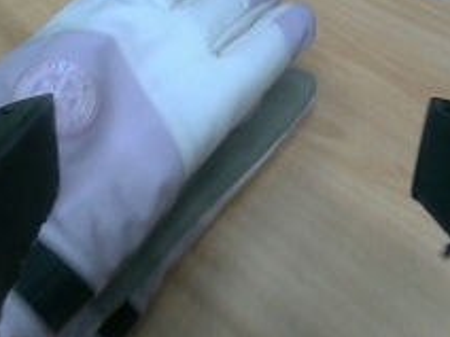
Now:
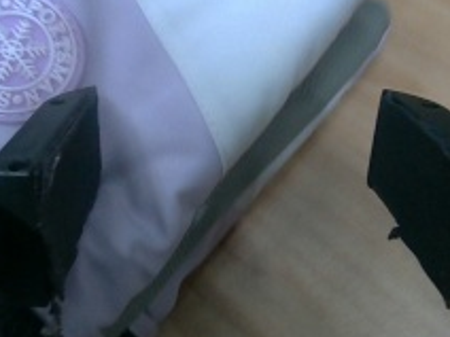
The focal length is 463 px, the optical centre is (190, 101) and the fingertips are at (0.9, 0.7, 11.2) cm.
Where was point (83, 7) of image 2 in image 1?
[101, 72]
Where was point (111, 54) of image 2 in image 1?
[118, 101]
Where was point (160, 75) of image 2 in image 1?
[146, 114]
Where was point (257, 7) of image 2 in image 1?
[209, 75]
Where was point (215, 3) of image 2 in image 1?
[182, 71]
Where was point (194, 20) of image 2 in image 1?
[168, 81]
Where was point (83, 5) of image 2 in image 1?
[101, 70]
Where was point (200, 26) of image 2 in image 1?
[172, 84]
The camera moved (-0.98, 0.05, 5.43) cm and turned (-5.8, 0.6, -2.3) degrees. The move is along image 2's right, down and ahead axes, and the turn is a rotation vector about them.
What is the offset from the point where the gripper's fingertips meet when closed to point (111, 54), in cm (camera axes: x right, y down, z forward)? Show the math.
Same point in image 1: (118, 101)
Lens distortion: small
Without the rotation = (118, 101) rotated by (5.8, -0.6, 2.3) degrees = (114, 51)
Disparity in x = 114 - 111 = 3 px, too small to triangulate
Estimated depth: about 8.7 cm
Right of the camera = (x - centre x) * depth / focal length = (111 - 190) * 8.7 / 463 = -1.5 cm
Down from the camera = (y - centre y) * depth / focal length = (54 - 101) * 8.7 / 463 = -0.9 cm
From the fingertips = (right, down, depth) - fingertips = (-1.5, -0.9, 8.7) - (0.9, 0.7, 11.2) = (-2.4, -1.6, -2.5) cm
Between the fingers? no
